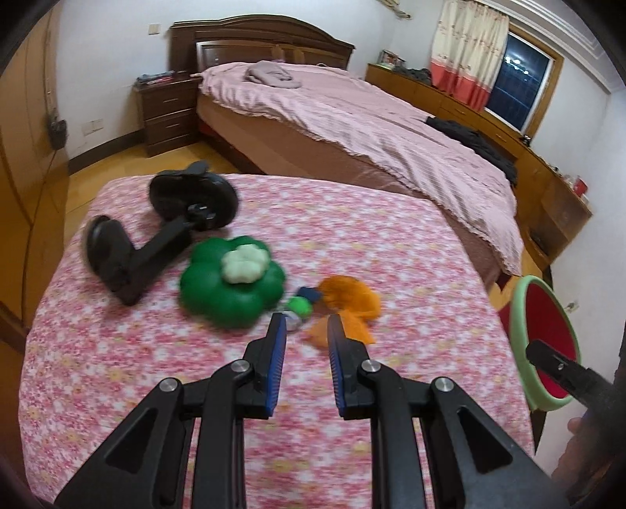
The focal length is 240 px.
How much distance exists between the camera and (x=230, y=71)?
121.3cm

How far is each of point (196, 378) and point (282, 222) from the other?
194mm

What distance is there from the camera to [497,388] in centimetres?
18.2

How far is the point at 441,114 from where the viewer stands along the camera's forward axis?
222.6cm

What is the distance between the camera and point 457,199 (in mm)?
623

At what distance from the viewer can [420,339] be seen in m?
0.213

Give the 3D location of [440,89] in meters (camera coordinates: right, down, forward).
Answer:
(1.667, -2.170, 2.160)

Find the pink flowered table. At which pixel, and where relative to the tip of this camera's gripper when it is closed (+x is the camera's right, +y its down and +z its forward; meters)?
(137,372), offset (-0.138, 0.056, 0.010)

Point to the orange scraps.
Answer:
(348,305)

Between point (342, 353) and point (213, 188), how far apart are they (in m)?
0.194

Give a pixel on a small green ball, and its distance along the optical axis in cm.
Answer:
(299, 304), 19.9 cm

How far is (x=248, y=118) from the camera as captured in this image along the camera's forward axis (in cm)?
101.7

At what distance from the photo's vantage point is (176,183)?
208 mm

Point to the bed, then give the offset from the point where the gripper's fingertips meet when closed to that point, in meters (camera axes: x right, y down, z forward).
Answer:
(372, 129), offset (0.241, -0.535, 0.679)

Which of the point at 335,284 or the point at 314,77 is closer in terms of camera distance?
the point at 335,284

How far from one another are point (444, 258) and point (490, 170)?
1080 mm

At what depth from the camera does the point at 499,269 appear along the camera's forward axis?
1.876 feet

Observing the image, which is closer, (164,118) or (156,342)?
(156,342)

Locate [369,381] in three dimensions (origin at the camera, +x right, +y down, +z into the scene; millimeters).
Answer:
(20, 42, 73)

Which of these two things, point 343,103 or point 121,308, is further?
point 343,103

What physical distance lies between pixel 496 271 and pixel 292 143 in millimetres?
889
